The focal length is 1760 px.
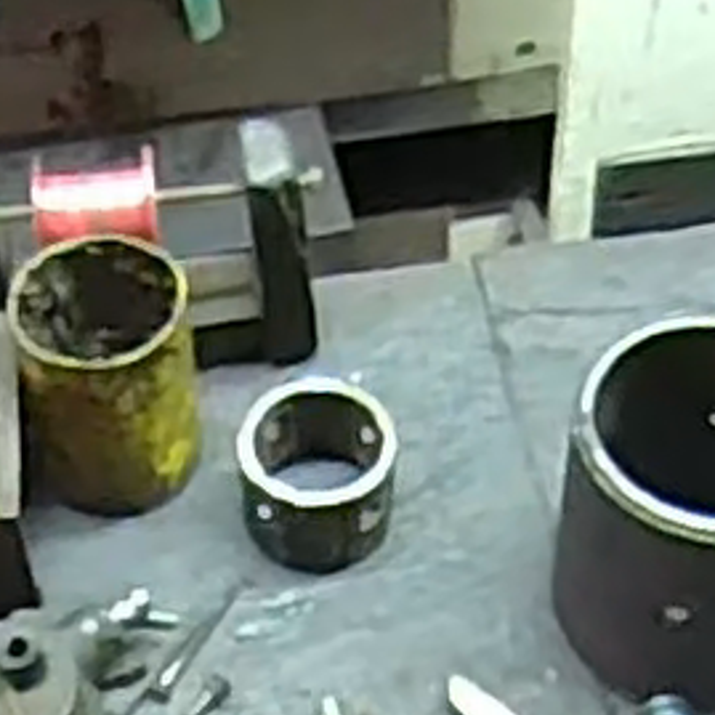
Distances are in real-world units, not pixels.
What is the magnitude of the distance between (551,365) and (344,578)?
16.3cm

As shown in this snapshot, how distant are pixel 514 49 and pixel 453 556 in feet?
2.05

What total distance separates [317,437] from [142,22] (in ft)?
5.94

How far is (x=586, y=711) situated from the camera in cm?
74.5

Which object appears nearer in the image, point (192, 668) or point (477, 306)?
point (192, 668)

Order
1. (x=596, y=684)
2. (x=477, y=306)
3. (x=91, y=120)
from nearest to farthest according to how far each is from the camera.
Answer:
(x=596, y=684) < (x=477, y=306) < (x=91, y=120)

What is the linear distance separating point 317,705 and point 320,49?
6.364 feet

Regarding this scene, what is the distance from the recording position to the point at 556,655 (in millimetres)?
767

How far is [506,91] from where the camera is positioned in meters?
1.35

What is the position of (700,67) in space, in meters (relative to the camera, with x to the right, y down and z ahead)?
(0.195, -0.165, 1.012)

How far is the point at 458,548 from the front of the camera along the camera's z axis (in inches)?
31.67

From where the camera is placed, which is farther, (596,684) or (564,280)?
(564,280)

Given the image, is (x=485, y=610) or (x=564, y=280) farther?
(x=564, y=280)

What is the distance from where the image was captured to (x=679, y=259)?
918 millimetres

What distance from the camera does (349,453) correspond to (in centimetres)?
81.8

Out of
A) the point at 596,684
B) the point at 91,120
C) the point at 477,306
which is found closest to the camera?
the point at 596,684

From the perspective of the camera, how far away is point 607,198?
91.1cm

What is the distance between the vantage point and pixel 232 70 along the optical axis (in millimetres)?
2555

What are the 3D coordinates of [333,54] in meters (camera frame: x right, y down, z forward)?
(-0.036, -0.448, 2.591)

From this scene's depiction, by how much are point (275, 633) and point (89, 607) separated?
8.2 centimetres

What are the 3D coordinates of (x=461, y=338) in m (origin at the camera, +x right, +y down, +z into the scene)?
(0.052, -0.009, 0.882)

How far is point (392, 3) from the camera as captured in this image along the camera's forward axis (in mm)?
2616

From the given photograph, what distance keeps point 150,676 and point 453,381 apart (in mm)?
215
